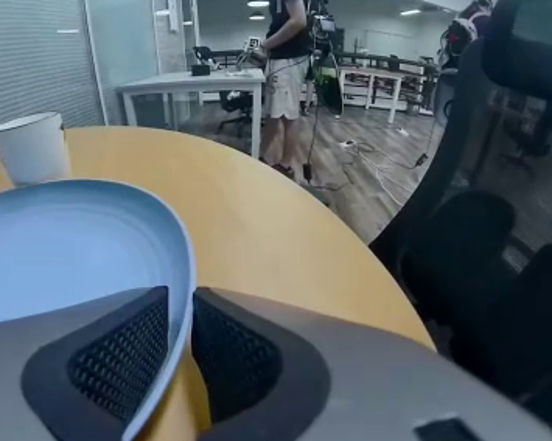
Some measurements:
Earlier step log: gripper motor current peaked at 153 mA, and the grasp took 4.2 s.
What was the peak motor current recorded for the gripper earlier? 153 mA
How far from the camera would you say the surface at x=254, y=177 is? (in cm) 27.8cm
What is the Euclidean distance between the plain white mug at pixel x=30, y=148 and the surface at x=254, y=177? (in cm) 24.4cm
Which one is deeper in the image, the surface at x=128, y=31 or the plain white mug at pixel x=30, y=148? The surface at x=128, y=31
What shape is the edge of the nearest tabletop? Its edge is rounded in a smooth curve.
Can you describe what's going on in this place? This looks like an office or lab room, with a gripper holding the rim of a blue dish at a wooden-coloured table. A person in light shorts stands by a white desk in the background, and cables lie across the floor. A black chair is on the right.
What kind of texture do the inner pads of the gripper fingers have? They have a dark, mesh-like texture of small repeated holes.
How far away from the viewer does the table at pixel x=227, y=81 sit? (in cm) 129.7cm
